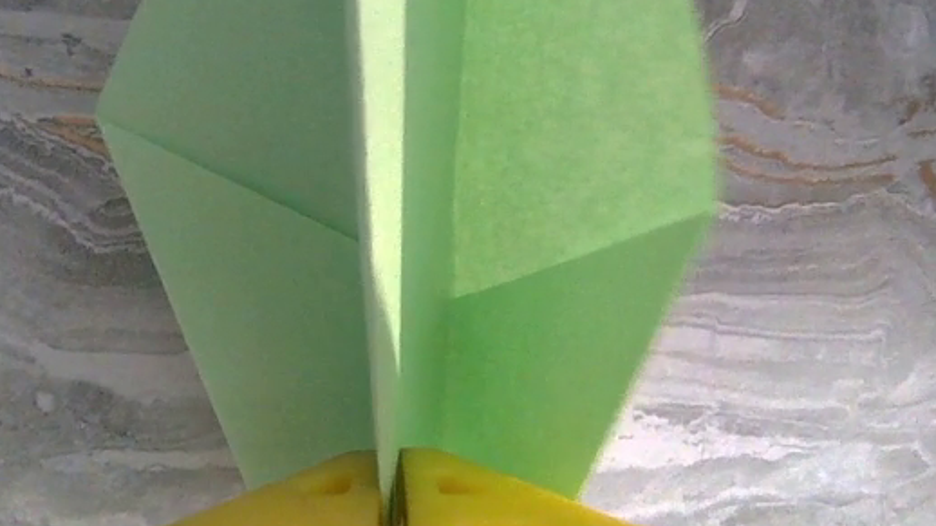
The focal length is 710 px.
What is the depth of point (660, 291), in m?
0.121
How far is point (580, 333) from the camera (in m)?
0.119
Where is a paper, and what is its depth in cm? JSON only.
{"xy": [318, 131], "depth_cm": 9.9}
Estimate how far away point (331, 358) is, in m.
0.103
